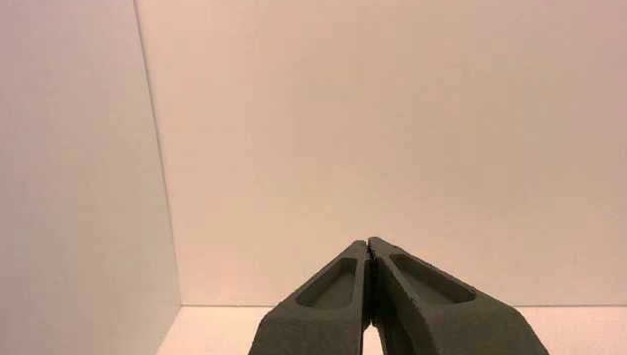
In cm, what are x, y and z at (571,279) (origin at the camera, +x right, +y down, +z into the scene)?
(34.5, 13.7, 55.2)

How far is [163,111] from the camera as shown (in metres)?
0.539

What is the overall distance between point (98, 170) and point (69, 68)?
0.331ft

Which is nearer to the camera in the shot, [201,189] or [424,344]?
[424,344]

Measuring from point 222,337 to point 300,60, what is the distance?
0.367 metres

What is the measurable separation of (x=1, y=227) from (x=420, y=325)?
0.367 m

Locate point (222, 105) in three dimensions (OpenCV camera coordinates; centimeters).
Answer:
(-10.8, -8.6, 52.7)

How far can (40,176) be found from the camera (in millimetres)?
376

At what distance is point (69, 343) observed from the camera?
0.407 m

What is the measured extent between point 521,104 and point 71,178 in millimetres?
473

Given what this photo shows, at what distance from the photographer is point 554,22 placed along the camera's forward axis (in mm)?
446

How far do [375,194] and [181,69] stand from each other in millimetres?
277

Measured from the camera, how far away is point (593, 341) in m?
0.494

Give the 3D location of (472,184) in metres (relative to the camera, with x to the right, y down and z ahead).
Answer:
(0.196, 0.009, 0.521)

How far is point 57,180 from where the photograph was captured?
1.289 ft

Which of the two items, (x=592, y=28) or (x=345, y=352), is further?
(x=592, y=28)

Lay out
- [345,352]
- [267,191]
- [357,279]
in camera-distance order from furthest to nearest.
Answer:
[267,191], [357,279], [345,352]

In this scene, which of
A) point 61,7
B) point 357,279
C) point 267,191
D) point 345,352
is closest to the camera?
point 345,352

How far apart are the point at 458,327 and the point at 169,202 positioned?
548 millimetres

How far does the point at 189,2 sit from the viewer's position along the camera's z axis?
0.492 m

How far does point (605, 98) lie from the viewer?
18.43 inches

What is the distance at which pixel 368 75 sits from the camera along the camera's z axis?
49.0 centimetres
